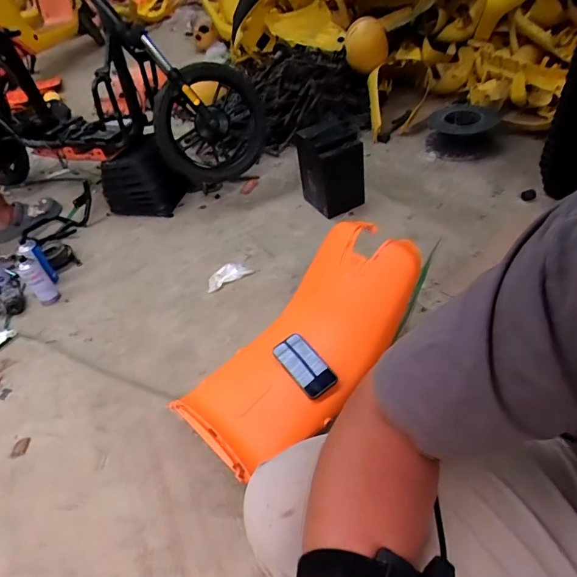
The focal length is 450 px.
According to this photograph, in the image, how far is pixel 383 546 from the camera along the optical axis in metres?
0.314

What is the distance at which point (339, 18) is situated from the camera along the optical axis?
1755mm

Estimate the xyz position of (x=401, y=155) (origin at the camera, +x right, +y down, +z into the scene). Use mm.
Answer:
(434, -511, 1715)

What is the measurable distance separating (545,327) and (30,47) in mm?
2761

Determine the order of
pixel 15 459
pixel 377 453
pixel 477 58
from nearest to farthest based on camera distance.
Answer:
pixel 377 453 → pixel 15 459 → pixel 477 58

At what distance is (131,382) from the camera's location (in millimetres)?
1159

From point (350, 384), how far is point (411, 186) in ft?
2.866

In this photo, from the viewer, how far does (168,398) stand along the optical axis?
1.122 meters

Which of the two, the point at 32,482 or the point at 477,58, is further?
the point at 477,58

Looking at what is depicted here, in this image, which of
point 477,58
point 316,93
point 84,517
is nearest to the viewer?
point 84,517

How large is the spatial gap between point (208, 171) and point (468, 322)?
4.316 ft

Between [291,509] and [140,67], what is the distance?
139.3 cm

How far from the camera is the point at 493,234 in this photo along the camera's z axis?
53.12 inches

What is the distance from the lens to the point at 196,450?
3.292 ft

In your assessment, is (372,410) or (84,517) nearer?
(372,410)

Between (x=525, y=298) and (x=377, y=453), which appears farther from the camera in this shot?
(x=377, y=453)

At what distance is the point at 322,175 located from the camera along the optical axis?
1.400 meters

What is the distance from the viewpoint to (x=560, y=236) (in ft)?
0.846

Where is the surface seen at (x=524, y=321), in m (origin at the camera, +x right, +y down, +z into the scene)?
(0.141, 0.020, 0.268)

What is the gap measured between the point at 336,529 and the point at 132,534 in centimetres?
72.6

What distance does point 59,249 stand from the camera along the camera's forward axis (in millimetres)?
1479

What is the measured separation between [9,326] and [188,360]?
58.9cm

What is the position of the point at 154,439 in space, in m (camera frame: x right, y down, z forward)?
(-0.310, 0.348, 1.032)
